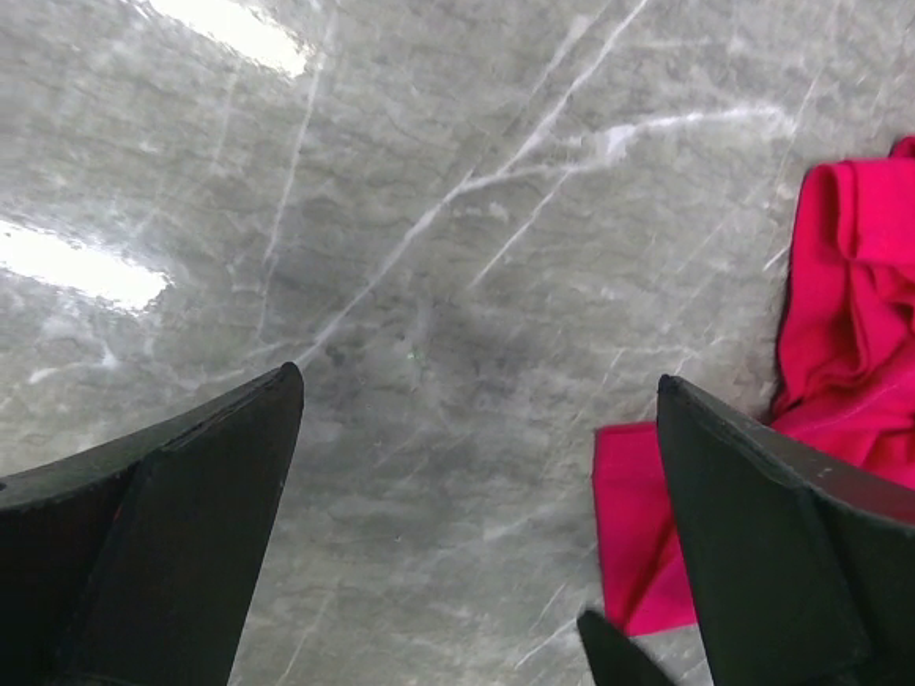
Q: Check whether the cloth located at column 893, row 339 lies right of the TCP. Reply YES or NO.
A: YES
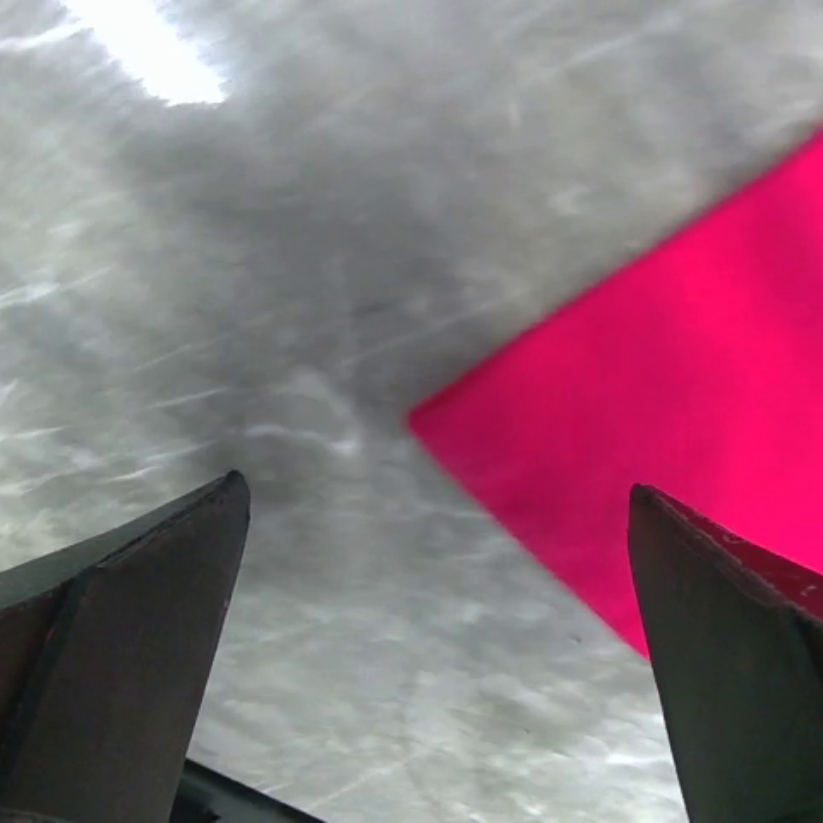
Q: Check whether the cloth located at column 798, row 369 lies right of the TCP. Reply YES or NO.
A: YES
